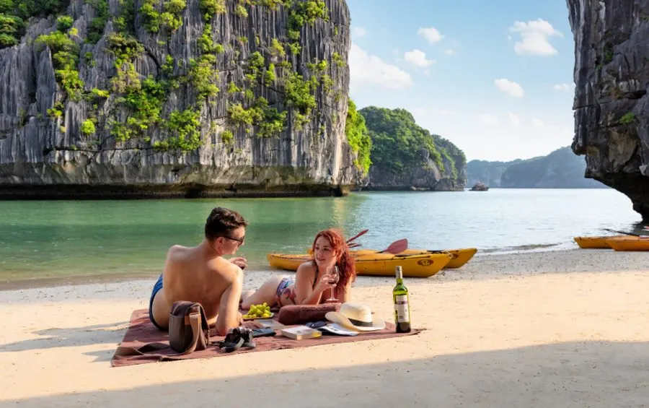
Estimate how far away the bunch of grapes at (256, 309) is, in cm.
634.4
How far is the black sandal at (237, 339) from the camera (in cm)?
484.0
